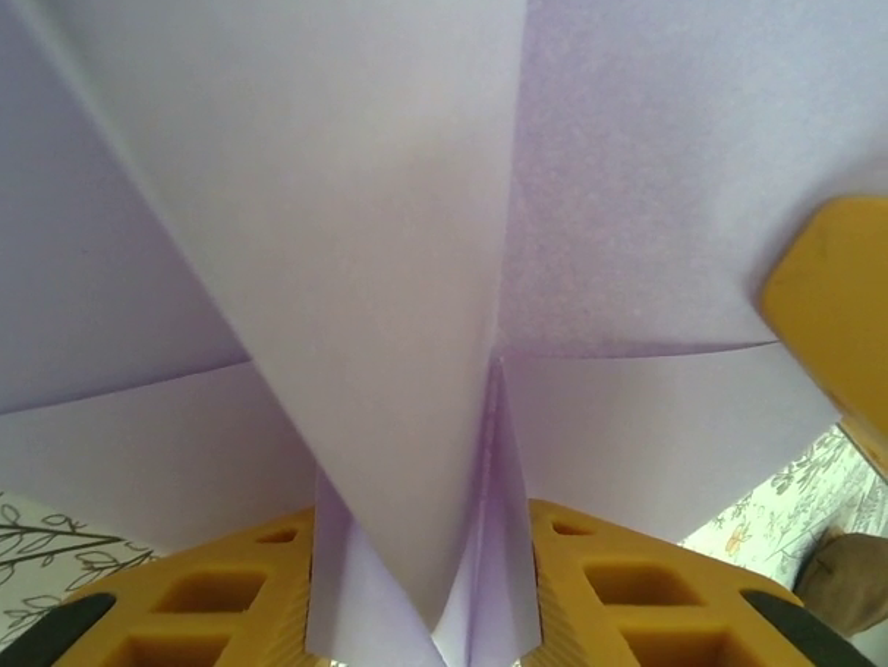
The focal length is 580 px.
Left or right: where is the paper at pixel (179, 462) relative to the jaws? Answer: Left
